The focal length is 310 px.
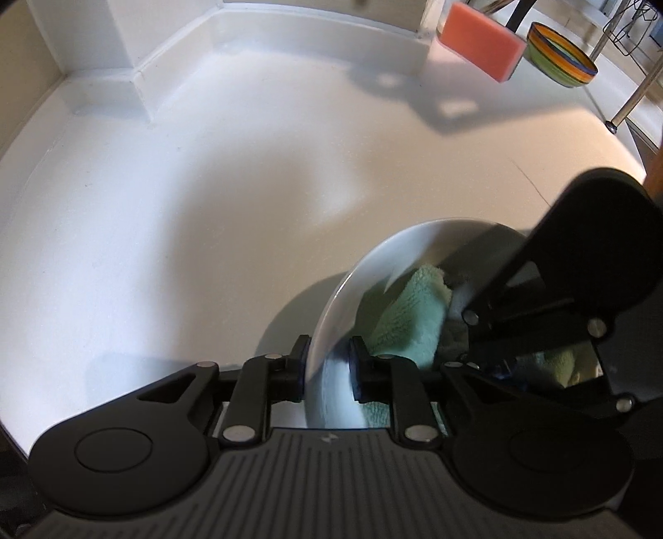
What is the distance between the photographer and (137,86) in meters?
0.208

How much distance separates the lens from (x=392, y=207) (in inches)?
9.08

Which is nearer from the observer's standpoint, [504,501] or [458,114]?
[504,501]

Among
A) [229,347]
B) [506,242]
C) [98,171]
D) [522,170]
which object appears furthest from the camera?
[522,170]

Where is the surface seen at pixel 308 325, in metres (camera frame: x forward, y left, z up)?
(0.198, 0.017, -0.030)

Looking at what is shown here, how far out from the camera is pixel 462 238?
16.2 centimetres

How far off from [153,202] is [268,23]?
22.9 centimetres

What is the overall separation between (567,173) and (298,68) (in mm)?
325

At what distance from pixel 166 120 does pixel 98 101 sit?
0.349ft

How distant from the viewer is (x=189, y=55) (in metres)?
0.245

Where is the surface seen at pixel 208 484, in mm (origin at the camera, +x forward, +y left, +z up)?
(44, 23, -37)

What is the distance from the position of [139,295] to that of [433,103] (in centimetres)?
32.2

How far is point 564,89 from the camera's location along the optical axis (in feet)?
1.148

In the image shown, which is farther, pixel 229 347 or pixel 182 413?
pixel 229 347

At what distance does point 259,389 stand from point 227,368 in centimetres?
11.7

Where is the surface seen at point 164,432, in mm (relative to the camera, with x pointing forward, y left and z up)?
(56, 38, -35)

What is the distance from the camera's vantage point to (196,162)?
231 mm

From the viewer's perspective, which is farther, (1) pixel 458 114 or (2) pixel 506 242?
(1) pixel 458 114

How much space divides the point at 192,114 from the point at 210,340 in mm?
215

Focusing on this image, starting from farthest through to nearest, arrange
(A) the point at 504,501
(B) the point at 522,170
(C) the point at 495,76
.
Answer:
(C) the point at 495,76 → (B) the point at 522,170 → (A) the point at 504,501

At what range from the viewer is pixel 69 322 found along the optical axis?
185 millimetres

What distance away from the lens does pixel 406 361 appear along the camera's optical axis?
10.2 cm

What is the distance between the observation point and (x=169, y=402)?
0.246 feet
